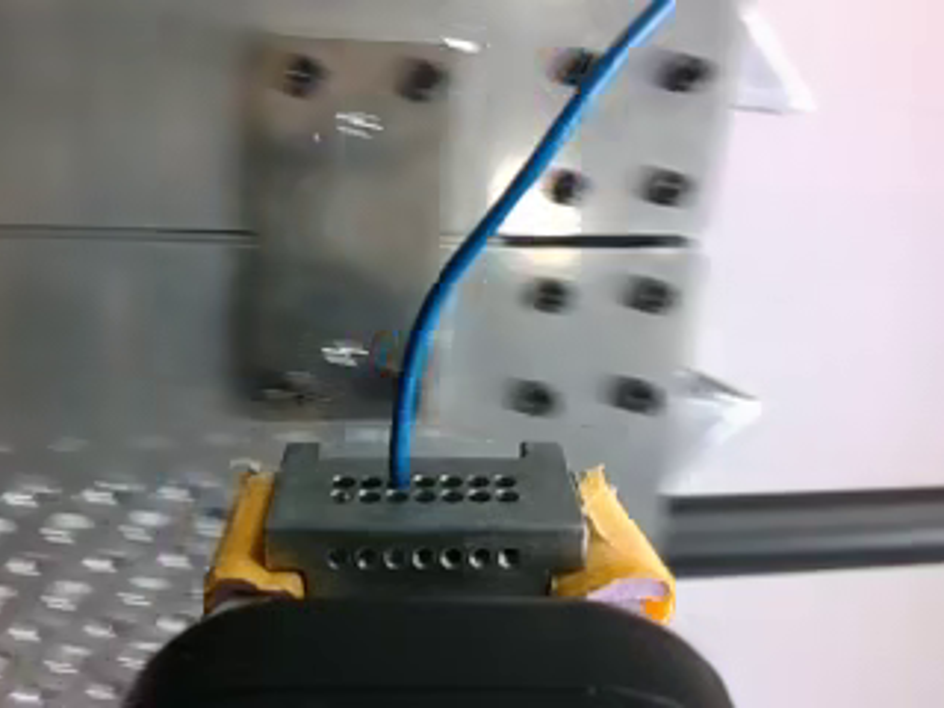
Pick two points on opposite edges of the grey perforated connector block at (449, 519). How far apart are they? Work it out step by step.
Physical size ~ 4.1 cm
Edge pixels: (269, 519), (582, 519)
Size in pixels = 582 - 269 = 313 px
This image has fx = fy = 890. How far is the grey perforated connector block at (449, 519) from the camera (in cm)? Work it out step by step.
Depth = focal length * physical size / size in pixels = 890 * 4.1 / 313 = 11.7 cm
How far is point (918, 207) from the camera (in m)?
0.294
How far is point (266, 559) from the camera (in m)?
0.116
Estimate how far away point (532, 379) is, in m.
0.251
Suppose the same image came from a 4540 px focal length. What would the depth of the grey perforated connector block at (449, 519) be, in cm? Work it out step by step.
Depth = focal length * physical size / size in pixels = 4540 * 4.1 / 313 = 59.5 cm
